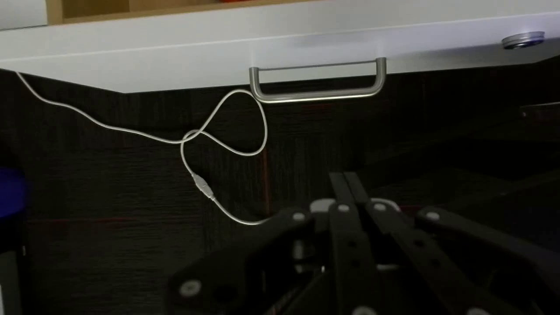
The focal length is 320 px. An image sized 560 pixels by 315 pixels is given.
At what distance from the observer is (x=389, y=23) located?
182 mm

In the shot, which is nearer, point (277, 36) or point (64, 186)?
point (277, 36)

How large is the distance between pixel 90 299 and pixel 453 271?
131.6cm

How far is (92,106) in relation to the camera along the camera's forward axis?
1.050 metres

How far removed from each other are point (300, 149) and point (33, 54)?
807 mm

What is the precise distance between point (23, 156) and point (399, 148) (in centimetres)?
123.5

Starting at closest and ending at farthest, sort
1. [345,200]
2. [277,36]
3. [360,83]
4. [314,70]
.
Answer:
1. [345,200]
2. [277,36]
3. [314,70]
4. [360,83]

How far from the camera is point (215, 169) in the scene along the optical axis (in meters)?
1.014

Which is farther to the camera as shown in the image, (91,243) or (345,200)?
(91,243)

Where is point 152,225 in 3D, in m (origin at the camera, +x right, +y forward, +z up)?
(-0.427, 1.054, -0.218)

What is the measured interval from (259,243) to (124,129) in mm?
1069

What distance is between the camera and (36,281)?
1121 millimetres

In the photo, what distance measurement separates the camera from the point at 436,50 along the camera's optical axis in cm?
24.5

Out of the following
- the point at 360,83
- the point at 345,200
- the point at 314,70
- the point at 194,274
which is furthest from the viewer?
the point at 360,83

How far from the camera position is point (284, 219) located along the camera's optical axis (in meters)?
0.117

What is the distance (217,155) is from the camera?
1.010 m

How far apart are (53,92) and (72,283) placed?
64.8 cm

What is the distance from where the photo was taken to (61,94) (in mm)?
1060

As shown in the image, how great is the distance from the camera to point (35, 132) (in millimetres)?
1081

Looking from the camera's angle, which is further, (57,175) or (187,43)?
(57,175)

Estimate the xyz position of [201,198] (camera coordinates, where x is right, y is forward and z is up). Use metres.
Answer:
(-0.257, 1.027, -0.127)

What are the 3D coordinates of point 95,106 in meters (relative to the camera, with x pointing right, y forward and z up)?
(-0.609, 1.049, 0.172)

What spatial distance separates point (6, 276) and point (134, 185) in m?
0.544
